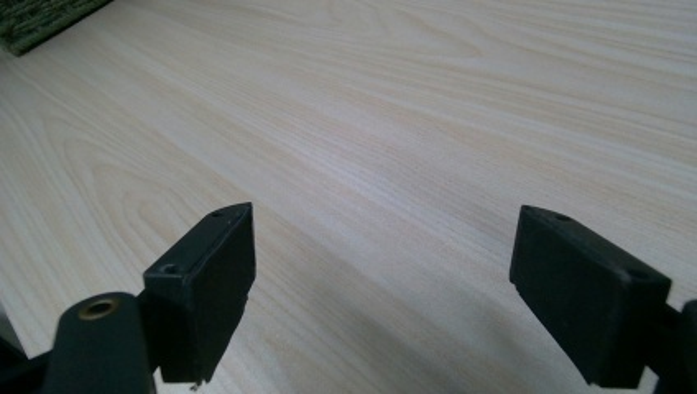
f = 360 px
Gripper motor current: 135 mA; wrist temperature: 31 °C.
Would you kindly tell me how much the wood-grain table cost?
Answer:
I can't tell from a photo.
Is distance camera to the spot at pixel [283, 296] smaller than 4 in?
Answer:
No.
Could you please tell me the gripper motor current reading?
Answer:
135 mA
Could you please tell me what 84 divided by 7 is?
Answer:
It is 12.
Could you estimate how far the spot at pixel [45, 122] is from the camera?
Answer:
9.4 in.
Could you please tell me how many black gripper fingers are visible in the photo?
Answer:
There are two black gripper fingers visible.
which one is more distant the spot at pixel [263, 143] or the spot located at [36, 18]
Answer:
The spot located at [36, 18].
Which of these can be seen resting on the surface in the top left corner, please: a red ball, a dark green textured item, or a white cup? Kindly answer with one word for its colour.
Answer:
Green
